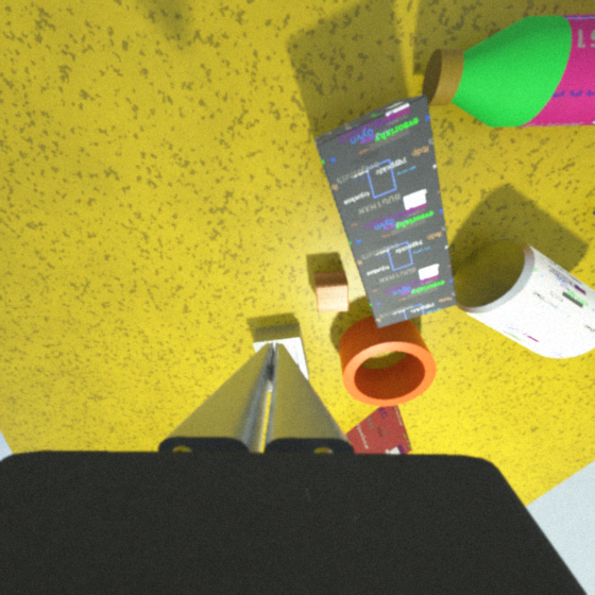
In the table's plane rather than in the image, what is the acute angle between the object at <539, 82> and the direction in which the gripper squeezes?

2°

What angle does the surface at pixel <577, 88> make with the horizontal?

18°

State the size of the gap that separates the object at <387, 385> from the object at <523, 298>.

2.0 inches

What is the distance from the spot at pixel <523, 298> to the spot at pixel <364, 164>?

6.4 inches

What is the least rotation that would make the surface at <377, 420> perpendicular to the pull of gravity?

74°

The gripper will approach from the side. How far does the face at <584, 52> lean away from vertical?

74°

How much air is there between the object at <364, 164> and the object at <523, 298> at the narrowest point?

0.9 inches

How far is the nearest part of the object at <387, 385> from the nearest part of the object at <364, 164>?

1.4 inches

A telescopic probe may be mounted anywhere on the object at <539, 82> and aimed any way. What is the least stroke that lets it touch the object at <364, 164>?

0.5 inches

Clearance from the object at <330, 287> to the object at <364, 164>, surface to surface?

0.5 inches

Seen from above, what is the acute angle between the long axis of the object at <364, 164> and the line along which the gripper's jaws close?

67°

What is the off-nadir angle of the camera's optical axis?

32°

